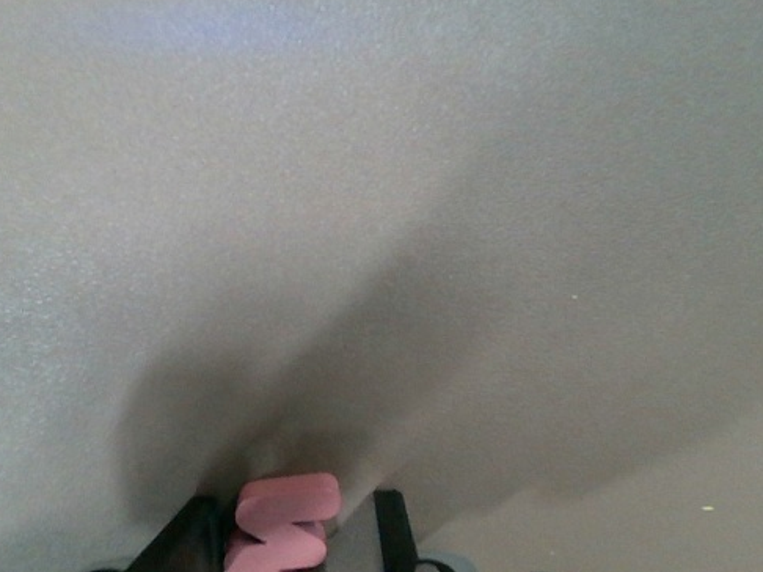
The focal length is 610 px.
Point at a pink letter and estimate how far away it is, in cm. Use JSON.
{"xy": [281, 541], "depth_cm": 14.5}
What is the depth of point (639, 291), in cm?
14.4
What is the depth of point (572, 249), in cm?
14.0
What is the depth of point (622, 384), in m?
0.150
